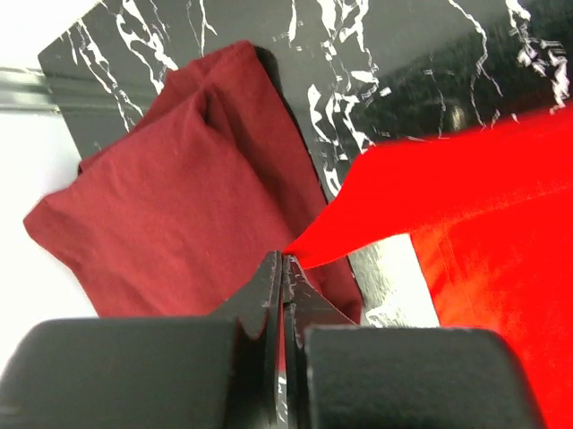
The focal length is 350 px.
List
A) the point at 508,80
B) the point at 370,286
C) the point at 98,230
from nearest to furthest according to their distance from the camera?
the point at 508,80 < the point at 370,286 < the point at 98,230

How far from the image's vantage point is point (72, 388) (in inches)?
1.19

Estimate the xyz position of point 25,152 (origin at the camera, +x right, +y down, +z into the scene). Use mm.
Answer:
(-240, -60, 316)

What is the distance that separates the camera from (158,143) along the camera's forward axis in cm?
22.0

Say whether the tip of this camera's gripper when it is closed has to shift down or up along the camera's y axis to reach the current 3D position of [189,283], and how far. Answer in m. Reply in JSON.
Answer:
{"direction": "down", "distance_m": 0.031}

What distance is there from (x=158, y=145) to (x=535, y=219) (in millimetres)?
226

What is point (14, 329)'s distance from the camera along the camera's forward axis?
274 mm

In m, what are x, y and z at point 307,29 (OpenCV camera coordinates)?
(0.012, -0.117, 0.215)

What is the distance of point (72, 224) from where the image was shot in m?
0.294

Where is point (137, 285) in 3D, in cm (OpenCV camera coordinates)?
(-12.8, 5.8, 29.6)

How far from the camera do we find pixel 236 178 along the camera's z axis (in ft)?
0.697

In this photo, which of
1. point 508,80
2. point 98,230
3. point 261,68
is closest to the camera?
point 508,80

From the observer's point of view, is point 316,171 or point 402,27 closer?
point 402,27

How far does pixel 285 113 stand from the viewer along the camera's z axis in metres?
0.227

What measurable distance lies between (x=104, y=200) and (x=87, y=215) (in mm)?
32

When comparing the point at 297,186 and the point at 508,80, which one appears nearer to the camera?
the point at 508,80

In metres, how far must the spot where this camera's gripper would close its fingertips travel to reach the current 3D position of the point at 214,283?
0.119

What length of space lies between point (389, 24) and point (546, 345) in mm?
212

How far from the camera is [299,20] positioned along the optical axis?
0.708ft

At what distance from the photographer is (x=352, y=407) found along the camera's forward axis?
0.029 meters

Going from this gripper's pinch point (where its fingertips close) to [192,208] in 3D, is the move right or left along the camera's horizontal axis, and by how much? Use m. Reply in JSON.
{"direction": "left", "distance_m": 0.064}

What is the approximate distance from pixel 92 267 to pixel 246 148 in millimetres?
195

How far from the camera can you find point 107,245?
29.4 centimetres

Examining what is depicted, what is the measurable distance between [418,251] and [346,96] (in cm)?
10.8

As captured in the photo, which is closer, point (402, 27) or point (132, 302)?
point (402, 27)

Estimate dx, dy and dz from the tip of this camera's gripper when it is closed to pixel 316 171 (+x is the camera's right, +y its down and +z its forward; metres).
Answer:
(0.021, -0.051, 0.088)

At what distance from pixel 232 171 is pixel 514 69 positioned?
0.537ft
